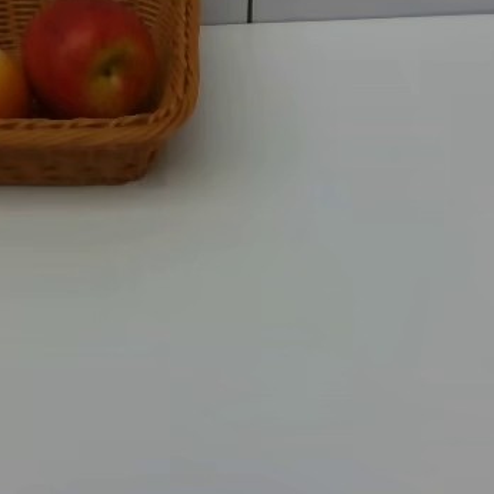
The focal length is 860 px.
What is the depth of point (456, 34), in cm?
66.7
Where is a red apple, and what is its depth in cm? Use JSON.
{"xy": [89, 46], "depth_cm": 52.5}
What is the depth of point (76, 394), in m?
0.45
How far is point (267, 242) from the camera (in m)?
0.52
